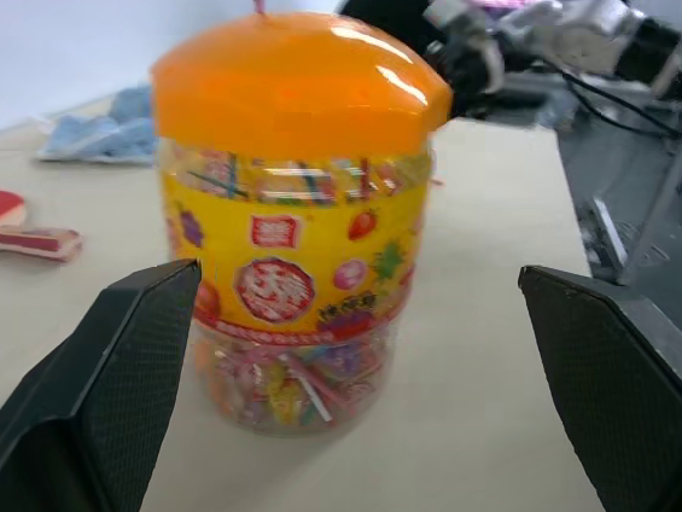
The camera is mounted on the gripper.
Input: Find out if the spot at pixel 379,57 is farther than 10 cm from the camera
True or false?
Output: true
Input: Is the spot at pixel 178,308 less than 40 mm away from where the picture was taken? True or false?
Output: false
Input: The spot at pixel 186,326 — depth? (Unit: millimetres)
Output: Approximately 92 mm.
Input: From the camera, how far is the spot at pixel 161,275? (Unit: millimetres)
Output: It's roughly 82 mm from the lens.
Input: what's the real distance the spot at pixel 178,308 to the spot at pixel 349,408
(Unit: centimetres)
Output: Estimated: 18.9 cm.
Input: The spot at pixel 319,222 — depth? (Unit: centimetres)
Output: Roughly 18.4 cm.
